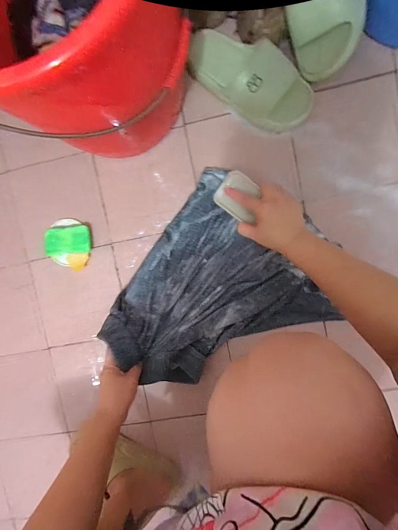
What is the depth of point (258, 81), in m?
0.443
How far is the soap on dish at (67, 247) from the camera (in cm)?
56.6
